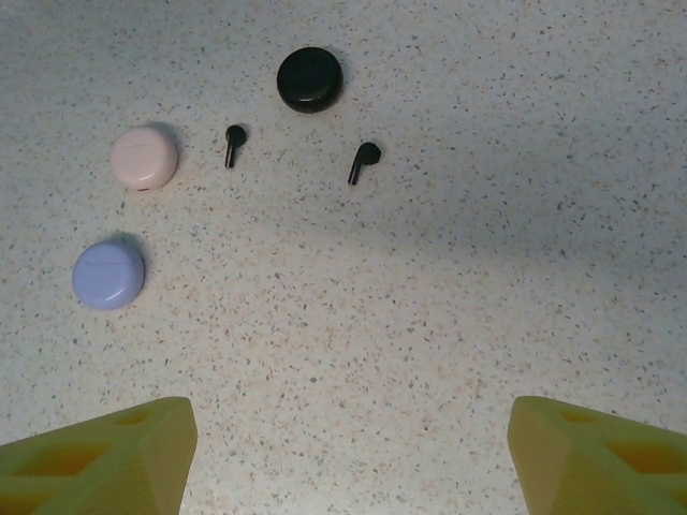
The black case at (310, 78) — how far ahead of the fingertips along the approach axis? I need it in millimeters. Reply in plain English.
About 259 millimeters.
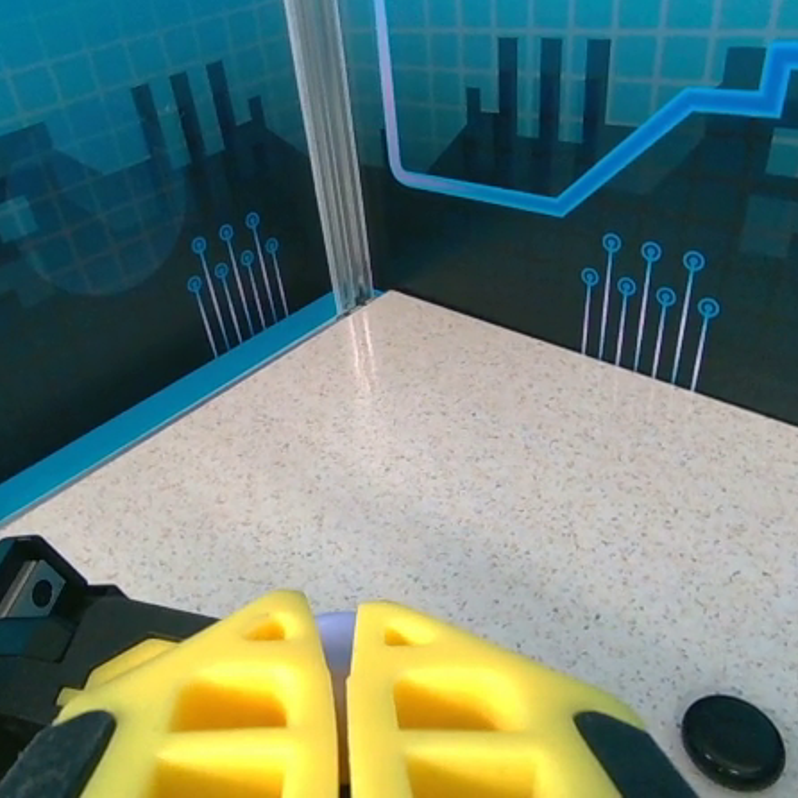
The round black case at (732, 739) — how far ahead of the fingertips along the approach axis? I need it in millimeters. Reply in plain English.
About 179 millimeters.
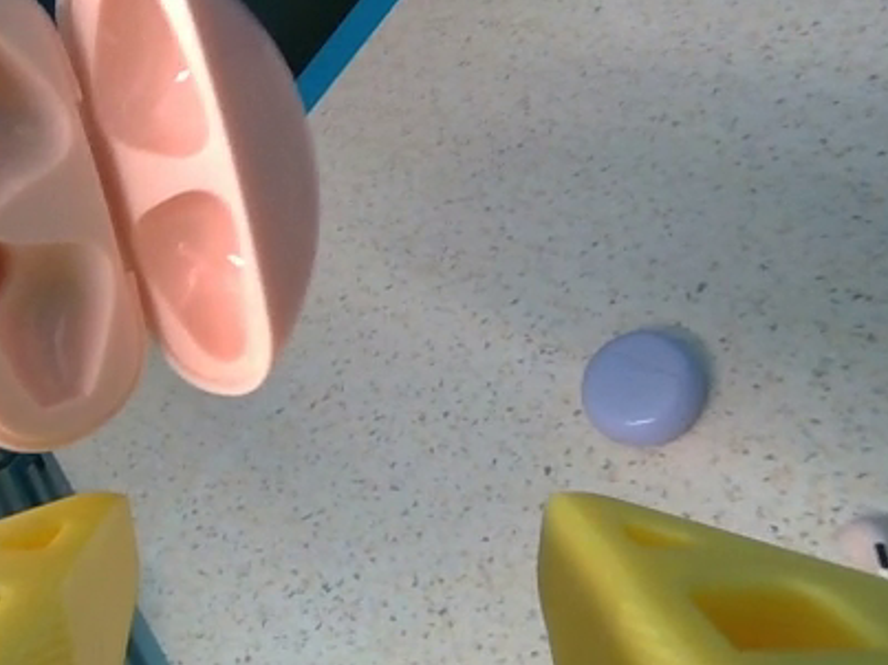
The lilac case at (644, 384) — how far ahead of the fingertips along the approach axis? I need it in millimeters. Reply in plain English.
About 214 millimeters.
